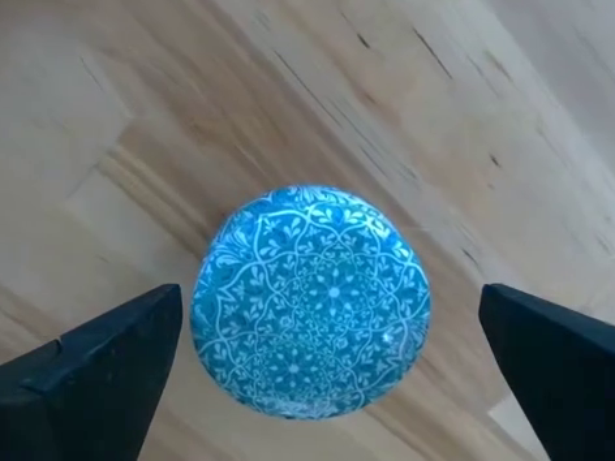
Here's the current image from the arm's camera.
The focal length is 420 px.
1. Width of the light-blue holder please.
6.1 centimeters
2. Along the viewing direction, how far away is the light-blue holder?
10.4 centimeters
